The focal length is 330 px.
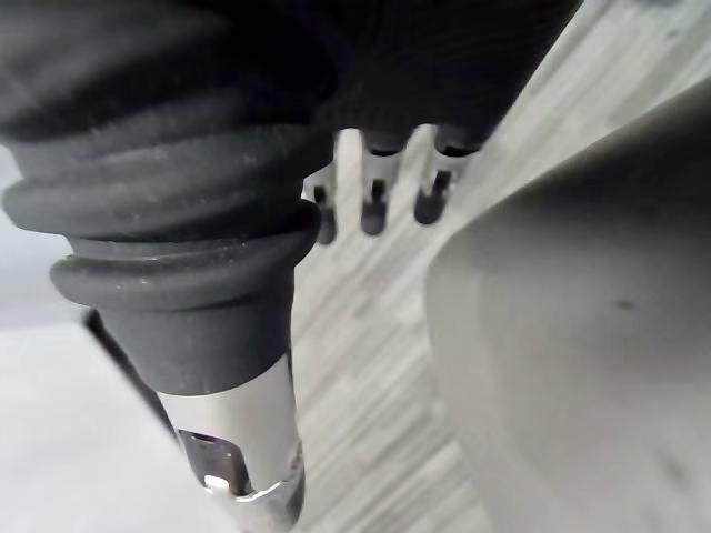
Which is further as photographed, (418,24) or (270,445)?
(270,445)

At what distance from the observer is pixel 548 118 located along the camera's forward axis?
1.855 feet

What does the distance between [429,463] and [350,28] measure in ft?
2.350

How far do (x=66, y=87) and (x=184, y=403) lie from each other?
0.058m

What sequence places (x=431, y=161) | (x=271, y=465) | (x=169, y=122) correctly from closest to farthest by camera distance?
(x=169, y=122)
(x=271, y=465)
(x=431, y=161)

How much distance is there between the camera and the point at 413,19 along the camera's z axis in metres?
0.061

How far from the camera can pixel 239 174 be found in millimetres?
50

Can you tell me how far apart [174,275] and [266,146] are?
0.084ft

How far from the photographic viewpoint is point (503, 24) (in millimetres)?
64

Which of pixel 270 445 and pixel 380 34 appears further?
pixel 270 445

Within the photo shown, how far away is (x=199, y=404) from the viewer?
7.0 cm

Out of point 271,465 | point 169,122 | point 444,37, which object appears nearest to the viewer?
point 169,122

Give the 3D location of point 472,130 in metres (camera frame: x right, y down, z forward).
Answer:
(0.037, -0.044, 0.098)

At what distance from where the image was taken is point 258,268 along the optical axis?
0.197 feet

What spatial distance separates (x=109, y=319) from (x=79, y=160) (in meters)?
0.030

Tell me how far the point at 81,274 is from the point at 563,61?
2.419 ft

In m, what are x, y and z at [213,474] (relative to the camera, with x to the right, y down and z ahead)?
(-0.032, 0.047, 0.081)

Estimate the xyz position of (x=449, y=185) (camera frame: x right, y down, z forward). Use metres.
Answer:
(0.049, -0.044, 0.158)

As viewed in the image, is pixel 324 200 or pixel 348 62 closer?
pixel 348 62

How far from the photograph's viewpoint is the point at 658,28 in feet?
1.633

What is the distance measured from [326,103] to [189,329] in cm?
4.9

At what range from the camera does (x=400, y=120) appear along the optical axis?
0.089 metres

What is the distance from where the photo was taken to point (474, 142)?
0.108m
